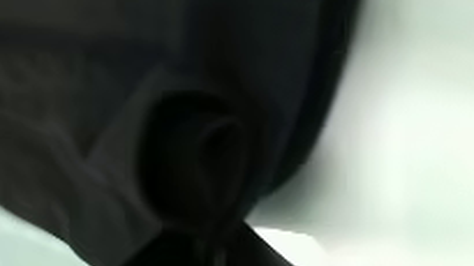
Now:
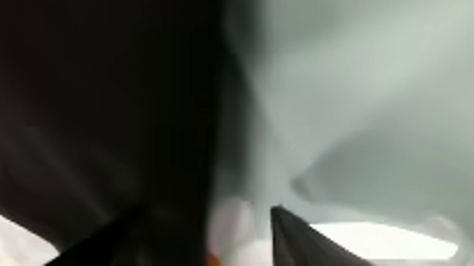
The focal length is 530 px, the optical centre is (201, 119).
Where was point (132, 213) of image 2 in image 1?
on the gripper
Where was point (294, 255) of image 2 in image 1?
on the gripper
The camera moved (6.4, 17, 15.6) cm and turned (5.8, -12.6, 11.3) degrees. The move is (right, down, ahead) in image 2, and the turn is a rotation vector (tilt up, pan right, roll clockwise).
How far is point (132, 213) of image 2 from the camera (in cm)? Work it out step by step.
Match in image 1: it moves with the camera, so can't triangulate
Depth by eye ≈ 18.4 cm
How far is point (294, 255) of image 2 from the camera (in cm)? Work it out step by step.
Match in image 1: it moves with the camera, so can't triangulate
Depth by eye ≈ 16.4 cm
